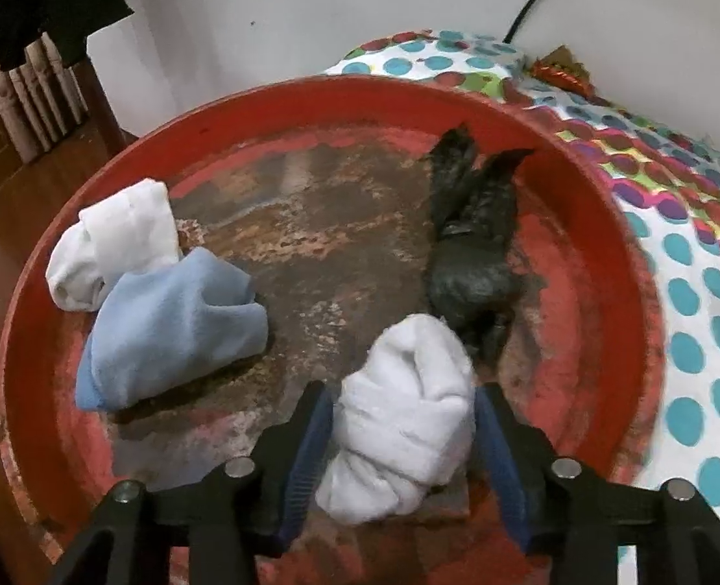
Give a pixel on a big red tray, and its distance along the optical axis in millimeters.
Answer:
(623, 303), 142 millimeters

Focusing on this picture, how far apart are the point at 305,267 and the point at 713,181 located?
0.33m

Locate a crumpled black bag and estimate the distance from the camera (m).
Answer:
[474,251], 0.145 m

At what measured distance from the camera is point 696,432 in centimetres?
12.3

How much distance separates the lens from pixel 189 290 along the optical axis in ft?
0.45

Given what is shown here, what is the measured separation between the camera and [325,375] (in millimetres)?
165

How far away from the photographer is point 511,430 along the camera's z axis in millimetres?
88

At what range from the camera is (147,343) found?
0.450 feet

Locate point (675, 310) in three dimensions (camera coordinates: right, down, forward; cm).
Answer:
(16.5, 1.0, 16.1)

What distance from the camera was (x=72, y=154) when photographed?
1.66 metres

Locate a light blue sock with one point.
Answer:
(169, 323)

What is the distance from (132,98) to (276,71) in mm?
964

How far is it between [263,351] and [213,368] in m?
0.02

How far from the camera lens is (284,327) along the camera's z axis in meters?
0.18

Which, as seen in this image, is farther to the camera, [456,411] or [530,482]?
[456,411]

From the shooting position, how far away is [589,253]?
6.94 inches

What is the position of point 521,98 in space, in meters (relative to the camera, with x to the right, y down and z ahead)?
(0.133, -0.164, 0.287)

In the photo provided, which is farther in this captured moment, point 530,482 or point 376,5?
point 376,5

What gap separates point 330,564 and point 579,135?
1.042 ft

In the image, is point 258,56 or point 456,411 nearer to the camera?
point 456,411
